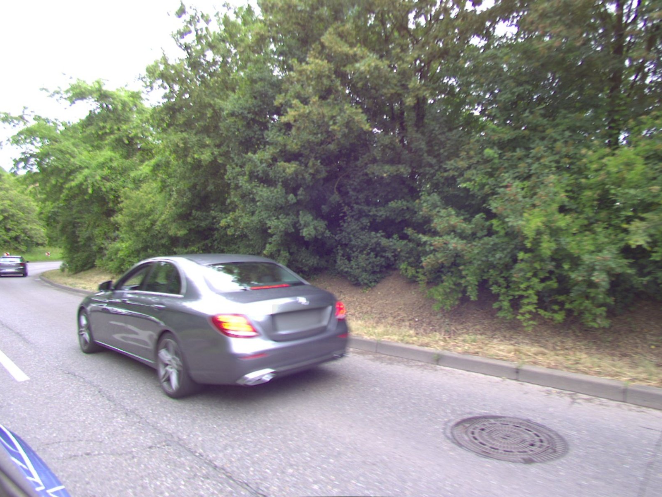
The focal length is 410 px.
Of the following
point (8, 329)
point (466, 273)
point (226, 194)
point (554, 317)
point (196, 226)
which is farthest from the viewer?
point (196, 226)

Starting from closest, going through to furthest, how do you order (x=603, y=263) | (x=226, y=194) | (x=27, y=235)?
(x=603, y=263)
(x=226, y=194)
(x=27, y=235)

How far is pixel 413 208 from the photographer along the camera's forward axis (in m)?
8.73

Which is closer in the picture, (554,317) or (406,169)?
(554,317)

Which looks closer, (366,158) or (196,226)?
(366,158)

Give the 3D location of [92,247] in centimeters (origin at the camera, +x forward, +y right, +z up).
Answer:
(2149, -1204, 5)

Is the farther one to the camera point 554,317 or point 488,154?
point 488,154

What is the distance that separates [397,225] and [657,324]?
5.31 m

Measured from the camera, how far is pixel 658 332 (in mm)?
5019

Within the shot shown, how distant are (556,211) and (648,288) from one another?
1822 millimetres

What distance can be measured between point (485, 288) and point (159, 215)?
1221cm

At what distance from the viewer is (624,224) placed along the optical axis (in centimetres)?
540

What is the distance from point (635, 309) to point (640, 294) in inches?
9.1

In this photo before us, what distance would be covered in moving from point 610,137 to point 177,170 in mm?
12173

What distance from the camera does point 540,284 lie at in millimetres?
5630

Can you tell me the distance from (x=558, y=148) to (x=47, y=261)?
232 feet

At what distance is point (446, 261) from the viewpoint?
261 inches

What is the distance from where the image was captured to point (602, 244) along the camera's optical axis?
5170 millimetres

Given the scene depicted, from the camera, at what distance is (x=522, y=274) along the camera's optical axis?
622cm

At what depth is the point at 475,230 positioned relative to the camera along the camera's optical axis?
6.91 metres

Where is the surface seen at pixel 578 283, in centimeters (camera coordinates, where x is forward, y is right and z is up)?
(575, 354, -49)

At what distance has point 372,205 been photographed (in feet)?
29.7

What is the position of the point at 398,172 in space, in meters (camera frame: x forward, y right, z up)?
(8.02, 1.32, 1.45)
